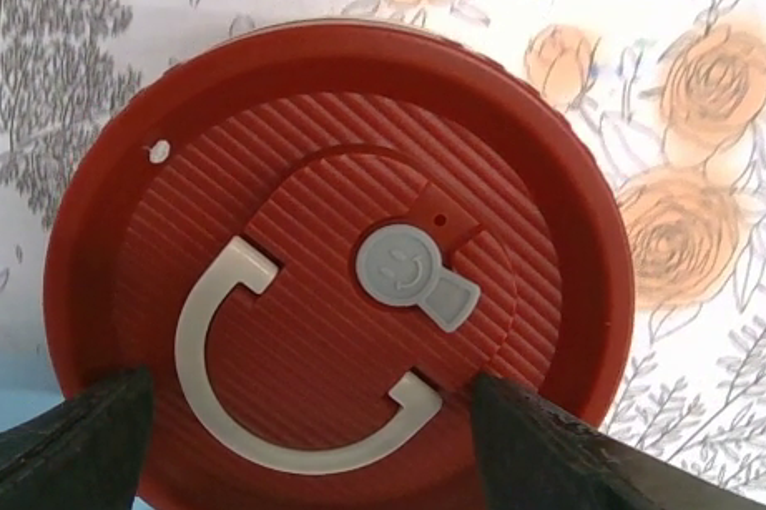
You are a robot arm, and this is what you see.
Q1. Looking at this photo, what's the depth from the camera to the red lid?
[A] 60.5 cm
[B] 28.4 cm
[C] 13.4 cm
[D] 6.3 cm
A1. C

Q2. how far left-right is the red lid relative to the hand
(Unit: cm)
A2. Right: 0.7 cm

